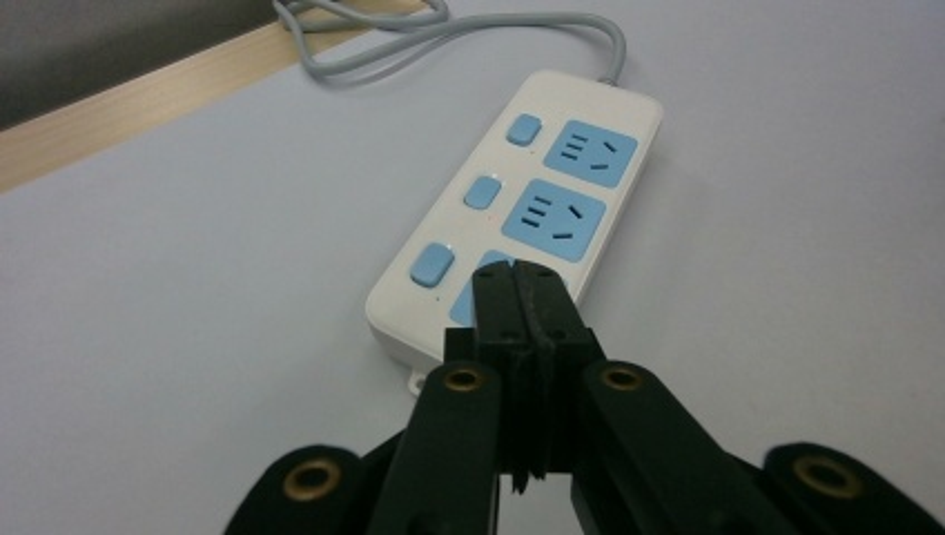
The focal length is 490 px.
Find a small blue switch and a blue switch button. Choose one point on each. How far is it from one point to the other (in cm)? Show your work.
Small blue switch: at (527, 125), depth ≈ 22.8 cm
Blue switch button: at (435, 261), depth ≈ 18.9 cm
Offset across the image ≈ 7.6 cm
Depth offset = 22.8 - 18.9 = 3.9 cm
Total distance = √(offset across the image² + depth offset²) = √(7.6² + 3.9²) = 8.5 cm
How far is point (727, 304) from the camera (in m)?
0.208
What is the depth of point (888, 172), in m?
0.243
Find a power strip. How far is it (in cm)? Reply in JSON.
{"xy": [529, 206], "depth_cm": 20.4}
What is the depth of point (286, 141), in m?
0.277
